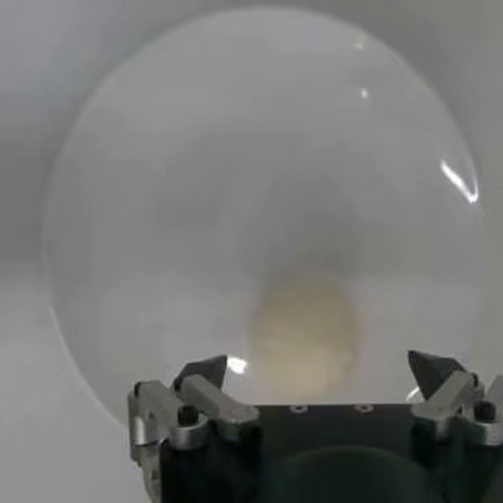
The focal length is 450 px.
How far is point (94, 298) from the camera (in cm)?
27.3
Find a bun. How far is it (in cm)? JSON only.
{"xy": [302, 332], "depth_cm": 33.1}
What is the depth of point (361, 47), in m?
0.31
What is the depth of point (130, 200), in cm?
27.9
